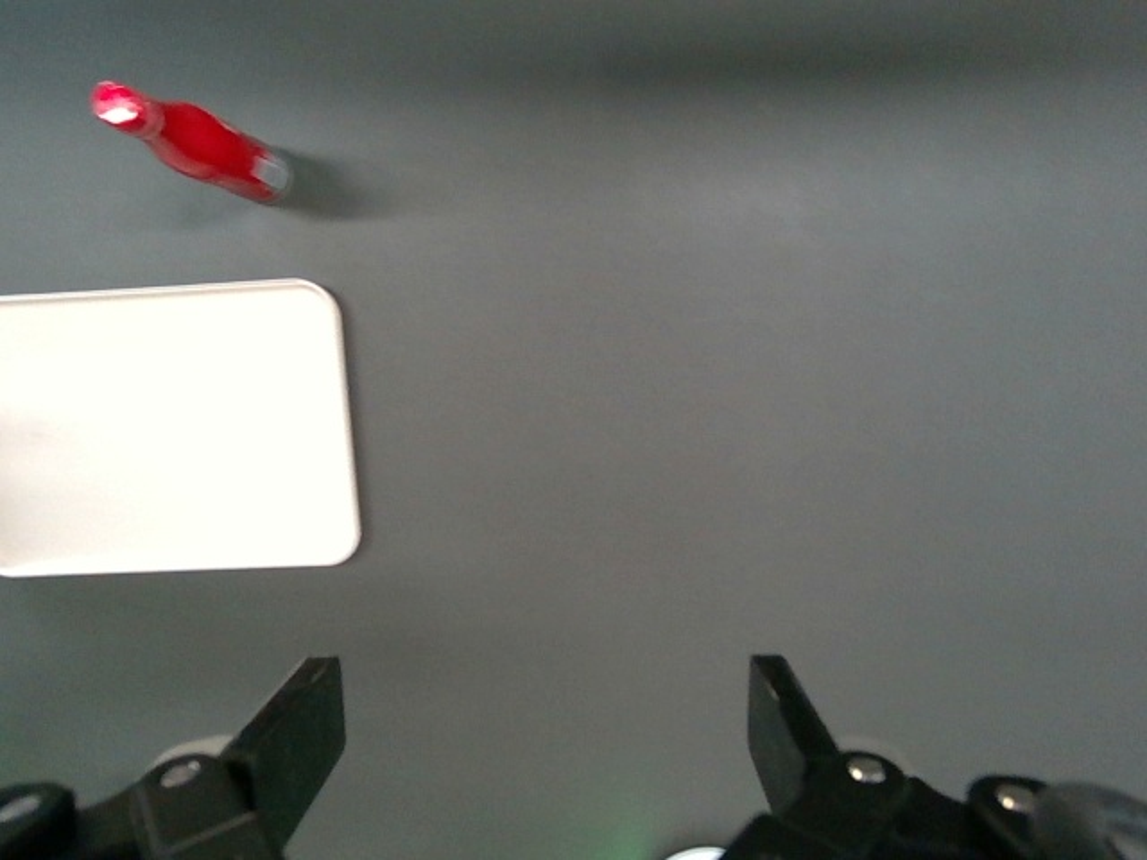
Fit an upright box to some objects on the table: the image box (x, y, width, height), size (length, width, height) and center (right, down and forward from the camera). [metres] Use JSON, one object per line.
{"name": "red bottle", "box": [91, 82, 199, 120], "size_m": [0.058, 0.046, 0.168], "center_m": [-0.281, -0.212, 0.532]}

